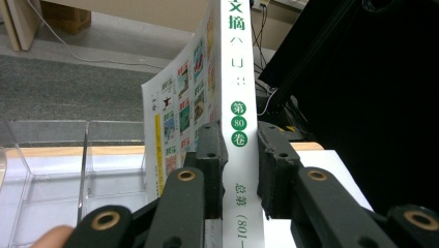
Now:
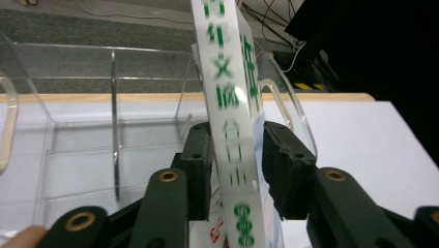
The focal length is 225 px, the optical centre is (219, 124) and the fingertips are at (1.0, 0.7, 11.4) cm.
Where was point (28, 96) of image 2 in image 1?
[12, 151]
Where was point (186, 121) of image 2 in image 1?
[149, 172]
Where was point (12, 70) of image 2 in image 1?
[4, 139]
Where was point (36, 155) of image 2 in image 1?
[13, 205]
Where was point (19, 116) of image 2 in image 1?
[4, 173]
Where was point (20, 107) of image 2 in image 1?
[6, 165]
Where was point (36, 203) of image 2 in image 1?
out of view
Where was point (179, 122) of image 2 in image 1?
[143, 173]
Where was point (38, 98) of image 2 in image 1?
[20, 153]
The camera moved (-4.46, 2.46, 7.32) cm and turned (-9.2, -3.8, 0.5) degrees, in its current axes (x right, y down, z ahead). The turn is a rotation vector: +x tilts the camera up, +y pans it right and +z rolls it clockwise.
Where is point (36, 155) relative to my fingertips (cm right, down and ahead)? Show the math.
In image 1: (13, 205)
Lens distortion: small
Without the rotation = (13, 205) rotated by (9.2, 3.8, -0.5) degrees = (47, 164)
Parallax in x = 47 - 36 = 11 px
Pixels from centre = 47 - 219 = -172 px
Depth = (focal length · move right - pixels from centre · move ahead) / parallax = (225 · (-4.46) - (-172) · 7.32) / 11 = (-1003.5 - (-1259.04)) / 11 = 255.54 / 11 = 23.2 cm
Right of the camera = (x - centre x) · depth / focal length = (36 - 219) · 23.2 / 225 = -18.9 cm
Down from the camera = (y - centre y) · depth / focal length = (155 - 124) · 23.2 / 225 = 3.2 cm
Offset = (right, down, depth) - fingertips = (-18.9, 3.2, 23.2) - (1.0, 0.7, 11.4) = (-19.9, 2.5, 11.8) cm
Between the fingers? no
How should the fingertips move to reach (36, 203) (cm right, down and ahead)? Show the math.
In image 1: out of view, so can't triangulate
Depth ≈ 23.4 cm
Right of the camera ≈ -19.2 cm
Down from the camera ≈ 8.3 cm
Offset = (right, down, depth) - fingertips = (-19.2, 8.3, 23.4) - (1.0, 0.7, 11.4) = (-20.2, 7.6, 12.0) cm
Between the fingers? no
